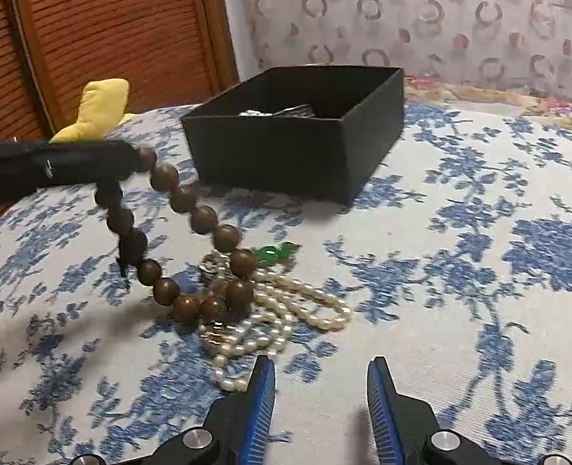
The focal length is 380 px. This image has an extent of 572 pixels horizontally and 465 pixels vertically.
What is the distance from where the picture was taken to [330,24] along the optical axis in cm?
194.9

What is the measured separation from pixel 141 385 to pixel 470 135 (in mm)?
304

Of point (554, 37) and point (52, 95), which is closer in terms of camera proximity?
point (52, 95)

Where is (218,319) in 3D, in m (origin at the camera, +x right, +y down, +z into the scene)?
(-0.032, 0.039, 0.168)

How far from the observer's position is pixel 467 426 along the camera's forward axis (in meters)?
0.111

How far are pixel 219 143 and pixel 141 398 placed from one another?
0.170m

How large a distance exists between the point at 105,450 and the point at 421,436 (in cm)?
13.0

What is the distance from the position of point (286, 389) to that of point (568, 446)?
0.115m

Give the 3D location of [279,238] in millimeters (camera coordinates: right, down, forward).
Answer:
(-4, 3, 217)

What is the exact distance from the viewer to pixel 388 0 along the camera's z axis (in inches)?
67.73

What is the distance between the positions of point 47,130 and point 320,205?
92.7cm

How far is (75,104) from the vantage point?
868 mm

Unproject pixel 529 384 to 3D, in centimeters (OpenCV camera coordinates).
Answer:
(9.6, 5.8, 11.7)

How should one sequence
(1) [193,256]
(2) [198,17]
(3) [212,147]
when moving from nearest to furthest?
(1) [193,256], (3) [212,147], (2) [198,17]

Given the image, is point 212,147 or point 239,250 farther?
point 212,147

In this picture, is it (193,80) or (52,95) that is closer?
(52,95)

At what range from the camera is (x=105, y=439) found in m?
0.132

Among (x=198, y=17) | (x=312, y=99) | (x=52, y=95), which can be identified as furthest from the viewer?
(x=198, y=17)

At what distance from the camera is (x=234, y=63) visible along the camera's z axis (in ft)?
7.290

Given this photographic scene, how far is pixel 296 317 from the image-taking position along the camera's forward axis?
0.555 feet

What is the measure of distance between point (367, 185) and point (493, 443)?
0.179 m

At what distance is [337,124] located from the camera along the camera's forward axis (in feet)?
0.647

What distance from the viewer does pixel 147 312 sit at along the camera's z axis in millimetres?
189
